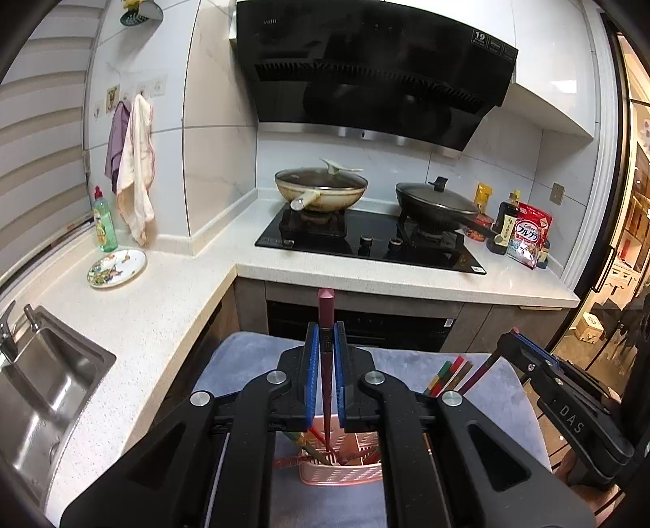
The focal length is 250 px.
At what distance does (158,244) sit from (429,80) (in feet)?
3.203

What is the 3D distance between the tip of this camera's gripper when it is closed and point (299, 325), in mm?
641

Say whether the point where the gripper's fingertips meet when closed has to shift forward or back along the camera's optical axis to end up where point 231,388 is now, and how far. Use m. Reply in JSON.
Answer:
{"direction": "forward", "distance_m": 0.251}

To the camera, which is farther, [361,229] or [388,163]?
[388,163]

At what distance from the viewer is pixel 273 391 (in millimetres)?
72

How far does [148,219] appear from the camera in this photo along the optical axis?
0.532 metres

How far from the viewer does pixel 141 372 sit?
0.306 m

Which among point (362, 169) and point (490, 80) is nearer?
point (490, 80)

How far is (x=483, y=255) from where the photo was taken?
2.775 feet

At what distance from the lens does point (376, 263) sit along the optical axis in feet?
2.304

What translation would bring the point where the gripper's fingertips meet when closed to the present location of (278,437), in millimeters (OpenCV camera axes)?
(-74, 236, 184)

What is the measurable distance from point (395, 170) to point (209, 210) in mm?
790

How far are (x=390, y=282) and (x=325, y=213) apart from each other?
37.7cm

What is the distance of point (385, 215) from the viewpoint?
1081 mm

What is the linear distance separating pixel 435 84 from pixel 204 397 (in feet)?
3.069

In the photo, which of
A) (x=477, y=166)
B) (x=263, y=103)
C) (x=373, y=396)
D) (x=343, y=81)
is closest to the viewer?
(x=373, y=396)

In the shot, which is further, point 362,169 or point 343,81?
point 362,169

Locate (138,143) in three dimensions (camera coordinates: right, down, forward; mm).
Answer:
(-484, -309, 455)

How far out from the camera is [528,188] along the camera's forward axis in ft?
3.207

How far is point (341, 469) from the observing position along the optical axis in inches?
7.62

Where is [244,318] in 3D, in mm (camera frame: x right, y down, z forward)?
(-257, 174, 751)

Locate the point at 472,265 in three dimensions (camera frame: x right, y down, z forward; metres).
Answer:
(0.497, 0.005, 0.745)

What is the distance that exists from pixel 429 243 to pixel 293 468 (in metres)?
0.797

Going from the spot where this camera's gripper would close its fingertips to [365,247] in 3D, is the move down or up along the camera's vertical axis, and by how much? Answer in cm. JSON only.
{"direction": "up", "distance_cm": 8.4}

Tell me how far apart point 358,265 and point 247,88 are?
787 mm

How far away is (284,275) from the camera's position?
0.641 metres

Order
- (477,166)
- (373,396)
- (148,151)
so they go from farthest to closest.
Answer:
(477,166)
(148,151)
(373,396)
